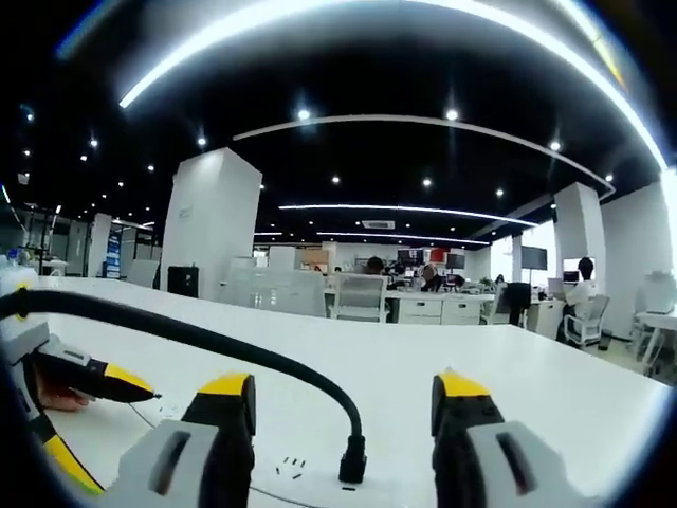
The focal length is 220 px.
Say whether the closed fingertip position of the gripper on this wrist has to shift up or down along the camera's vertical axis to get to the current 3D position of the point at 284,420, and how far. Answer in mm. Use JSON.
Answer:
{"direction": "down", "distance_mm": 91}

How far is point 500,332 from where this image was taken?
51.8 centimetres

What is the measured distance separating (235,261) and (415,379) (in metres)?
2.387

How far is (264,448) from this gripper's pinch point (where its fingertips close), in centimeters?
11.4

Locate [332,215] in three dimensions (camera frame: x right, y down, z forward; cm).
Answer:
(-20.0, -110.7, 462.6)

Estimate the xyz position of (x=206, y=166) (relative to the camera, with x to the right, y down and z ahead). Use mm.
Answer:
(-1769, -1323, 2310)

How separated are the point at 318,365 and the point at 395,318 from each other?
180.2 cm

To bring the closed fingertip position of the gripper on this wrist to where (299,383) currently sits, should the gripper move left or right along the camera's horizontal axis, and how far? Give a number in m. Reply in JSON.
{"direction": "left", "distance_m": 0.066}

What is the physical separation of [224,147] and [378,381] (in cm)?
309.2

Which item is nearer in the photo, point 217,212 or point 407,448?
point 407,448

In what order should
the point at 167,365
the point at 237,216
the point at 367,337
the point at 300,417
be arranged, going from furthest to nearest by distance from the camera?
the point at 237,216, the point at 367,337, the point at 167,365, the point at 300,417

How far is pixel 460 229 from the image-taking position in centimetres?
451.8

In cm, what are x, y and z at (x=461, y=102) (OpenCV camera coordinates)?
(131.8, -183.0, 168.6)

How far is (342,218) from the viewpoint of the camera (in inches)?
181.63

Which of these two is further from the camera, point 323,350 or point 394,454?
point 323,350

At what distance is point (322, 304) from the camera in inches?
39.74

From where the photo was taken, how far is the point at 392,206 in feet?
14.400

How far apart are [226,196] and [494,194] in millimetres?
4698

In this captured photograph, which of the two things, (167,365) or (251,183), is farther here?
(251,183)

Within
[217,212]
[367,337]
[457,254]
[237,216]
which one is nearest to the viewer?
[367,337]

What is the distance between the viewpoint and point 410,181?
148.45 inches

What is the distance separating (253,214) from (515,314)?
3537 millimetres

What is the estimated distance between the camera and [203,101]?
172.9 cm

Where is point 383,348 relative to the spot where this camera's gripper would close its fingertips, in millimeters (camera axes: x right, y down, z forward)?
(72, 108, 299)

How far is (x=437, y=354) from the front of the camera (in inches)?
15.31

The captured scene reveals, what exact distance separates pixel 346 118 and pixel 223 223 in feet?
6.411

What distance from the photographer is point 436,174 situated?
3.400 metres
